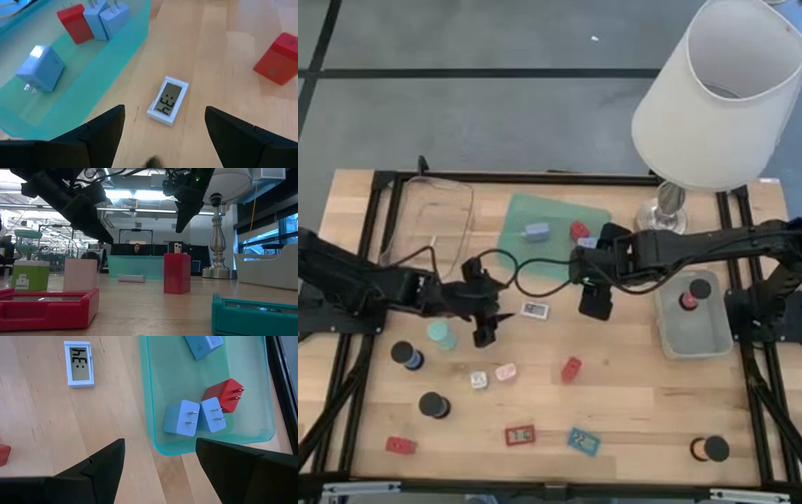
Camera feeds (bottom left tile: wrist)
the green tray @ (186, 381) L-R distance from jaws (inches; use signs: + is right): 2.2
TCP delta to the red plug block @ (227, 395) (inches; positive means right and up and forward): [4.0, 0.5, 4.7]
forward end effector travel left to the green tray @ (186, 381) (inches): 6.9
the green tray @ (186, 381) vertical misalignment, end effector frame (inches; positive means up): 1.0
